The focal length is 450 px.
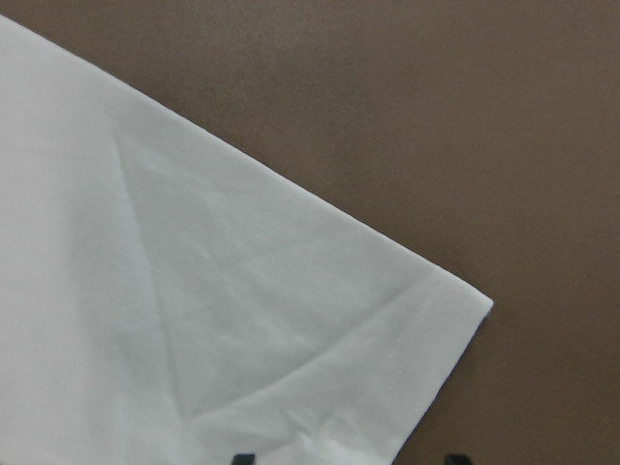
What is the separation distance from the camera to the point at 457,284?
0.171 metres

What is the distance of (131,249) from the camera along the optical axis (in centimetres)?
17.1

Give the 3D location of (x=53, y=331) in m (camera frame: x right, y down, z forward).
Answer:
(-0.096, 0.038, 0.167)

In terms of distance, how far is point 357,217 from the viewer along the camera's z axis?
0.175 meters

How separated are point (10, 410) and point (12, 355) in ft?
0.065

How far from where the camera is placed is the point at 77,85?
0.581 feet

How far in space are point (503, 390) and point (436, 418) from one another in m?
0.028

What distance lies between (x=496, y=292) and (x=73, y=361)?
0.532ft

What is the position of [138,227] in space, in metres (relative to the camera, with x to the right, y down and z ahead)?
(-0.066, -0.001, 0.172)

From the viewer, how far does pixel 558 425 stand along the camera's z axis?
16.8cm

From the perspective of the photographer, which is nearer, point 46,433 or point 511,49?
point 46,433

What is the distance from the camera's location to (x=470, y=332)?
169 mm

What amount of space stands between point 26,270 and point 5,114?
6.2cm

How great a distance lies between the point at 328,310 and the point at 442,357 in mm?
46

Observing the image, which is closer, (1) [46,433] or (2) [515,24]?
(1) [46,433]

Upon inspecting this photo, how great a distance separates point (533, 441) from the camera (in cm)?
16.8

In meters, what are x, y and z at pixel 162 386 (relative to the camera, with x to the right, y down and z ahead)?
(-0.055, 0.057, 0.166)

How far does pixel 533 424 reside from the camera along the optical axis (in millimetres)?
168

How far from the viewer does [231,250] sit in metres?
0.172

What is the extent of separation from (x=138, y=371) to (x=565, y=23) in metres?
0.220
